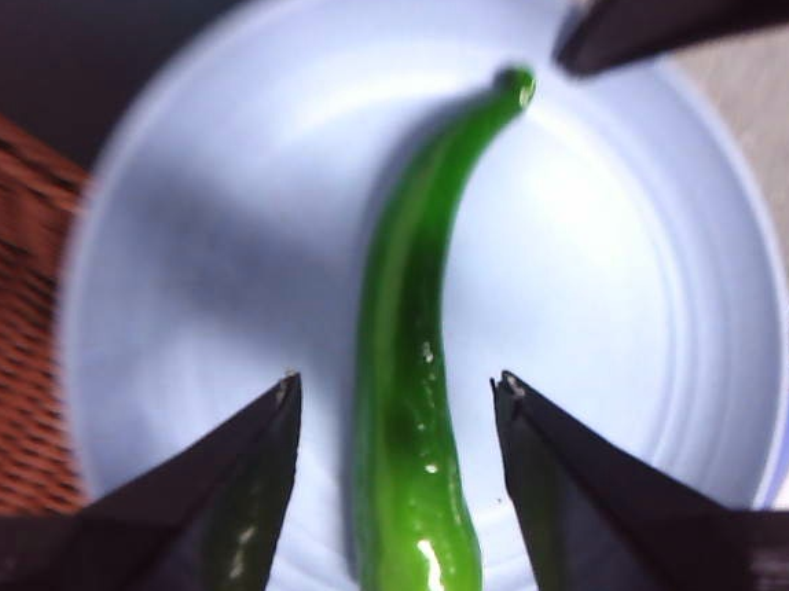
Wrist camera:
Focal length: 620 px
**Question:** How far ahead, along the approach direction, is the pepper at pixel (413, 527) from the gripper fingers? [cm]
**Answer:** 3.8 centimetres

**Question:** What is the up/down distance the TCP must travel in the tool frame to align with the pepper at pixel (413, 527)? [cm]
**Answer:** down 7.1 centimetres

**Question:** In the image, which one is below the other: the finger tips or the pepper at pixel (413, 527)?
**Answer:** the pepper at pixel (413, 527)

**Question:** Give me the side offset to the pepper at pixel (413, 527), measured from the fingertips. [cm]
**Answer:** right 0.4 centimetres

